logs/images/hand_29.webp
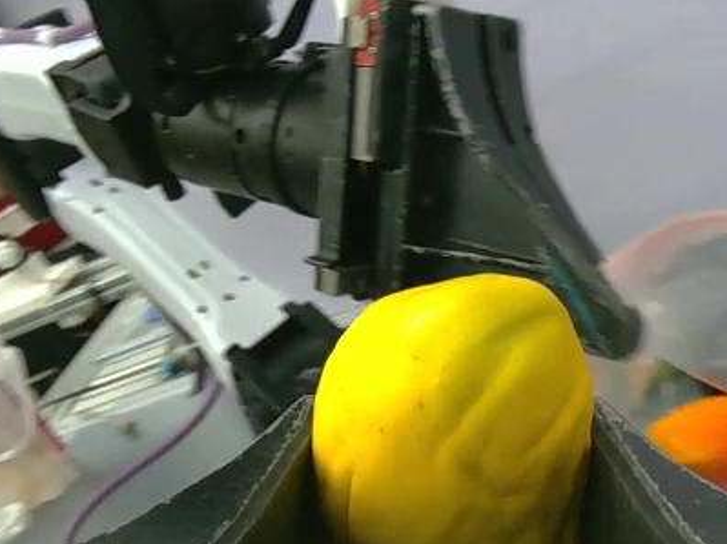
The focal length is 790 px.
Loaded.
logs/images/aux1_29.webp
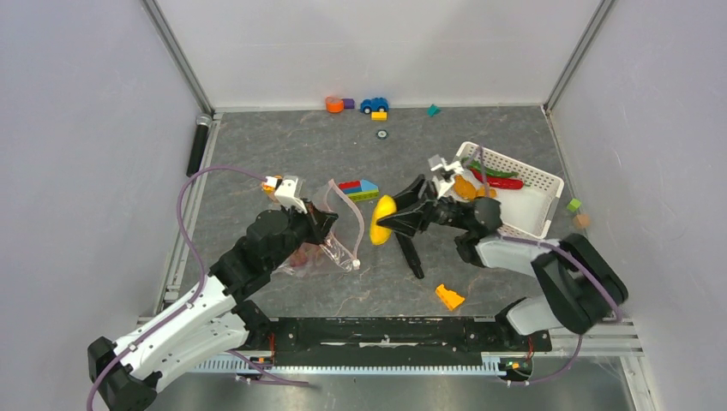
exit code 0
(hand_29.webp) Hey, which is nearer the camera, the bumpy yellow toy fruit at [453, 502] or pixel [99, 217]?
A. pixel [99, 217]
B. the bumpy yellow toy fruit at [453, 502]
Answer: B
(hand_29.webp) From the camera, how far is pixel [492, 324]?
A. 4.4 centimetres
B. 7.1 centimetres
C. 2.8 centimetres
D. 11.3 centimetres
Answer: D
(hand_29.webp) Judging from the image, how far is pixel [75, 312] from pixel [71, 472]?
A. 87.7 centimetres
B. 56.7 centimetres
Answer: B
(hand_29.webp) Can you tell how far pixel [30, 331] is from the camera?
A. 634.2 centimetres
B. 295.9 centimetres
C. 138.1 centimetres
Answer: C
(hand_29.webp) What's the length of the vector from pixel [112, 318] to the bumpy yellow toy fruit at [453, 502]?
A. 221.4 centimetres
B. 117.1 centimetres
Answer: B
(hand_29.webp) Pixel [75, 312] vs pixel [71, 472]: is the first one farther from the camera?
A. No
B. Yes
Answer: B
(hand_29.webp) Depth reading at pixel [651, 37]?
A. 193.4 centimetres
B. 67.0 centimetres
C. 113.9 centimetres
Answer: B
